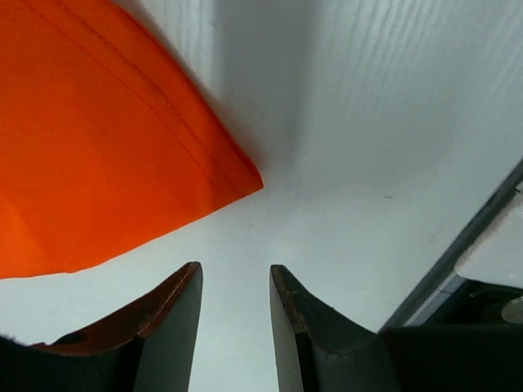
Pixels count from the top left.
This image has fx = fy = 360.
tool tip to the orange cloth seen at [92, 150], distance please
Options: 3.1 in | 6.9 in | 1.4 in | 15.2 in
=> 3.1 in
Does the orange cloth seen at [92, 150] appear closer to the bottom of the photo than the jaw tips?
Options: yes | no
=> no
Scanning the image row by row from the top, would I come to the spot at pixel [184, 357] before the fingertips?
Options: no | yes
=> no
